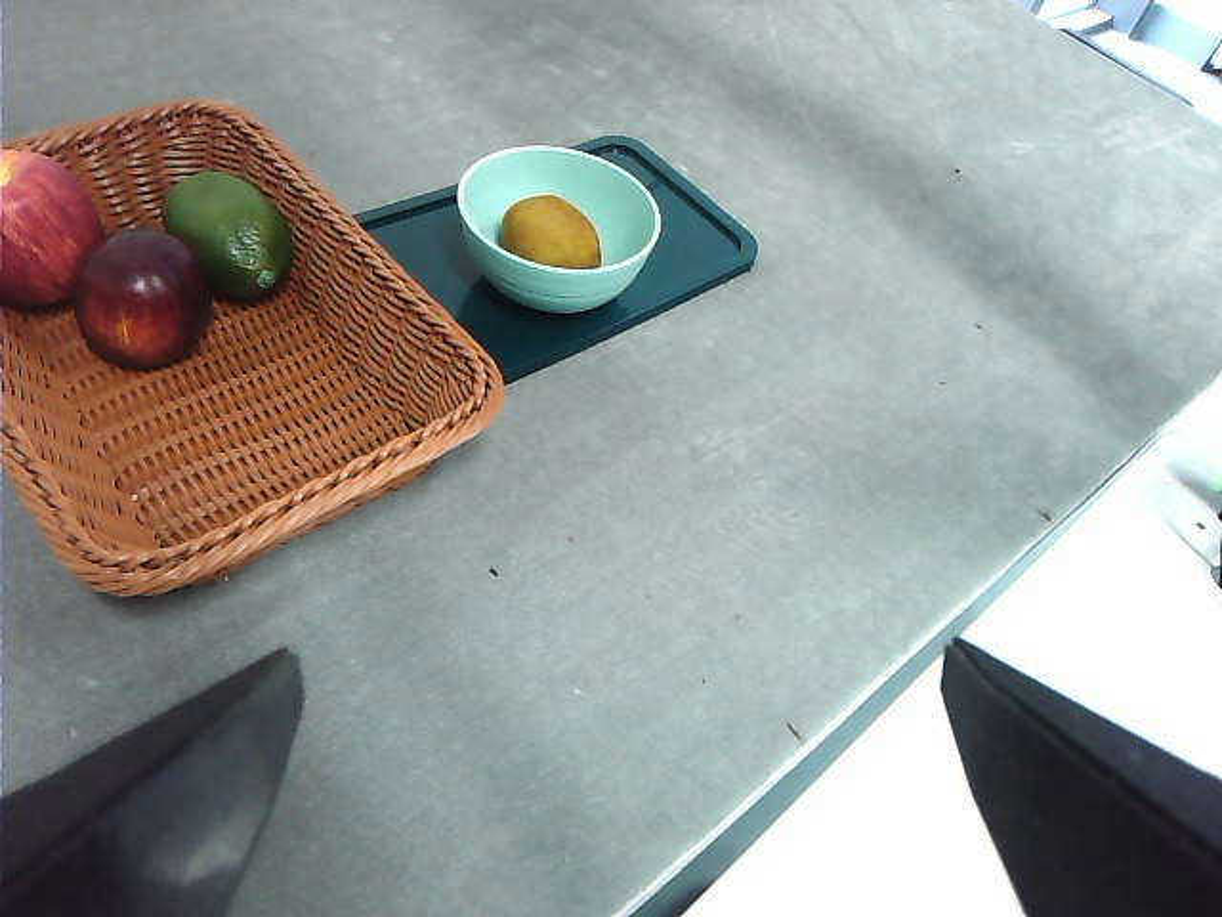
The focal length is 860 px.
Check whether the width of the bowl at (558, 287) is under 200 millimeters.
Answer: yes
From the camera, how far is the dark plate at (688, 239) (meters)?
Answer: approx. 0.611 meters
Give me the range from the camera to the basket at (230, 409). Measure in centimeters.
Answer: approx. 44.1 centimeters
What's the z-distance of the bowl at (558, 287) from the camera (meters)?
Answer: approx. 0.503 meters
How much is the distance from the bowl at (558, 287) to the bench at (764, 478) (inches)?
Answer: approx. 6.4 inches
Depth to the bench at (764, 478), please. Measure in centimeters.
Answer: approx. 48.8 centimeters
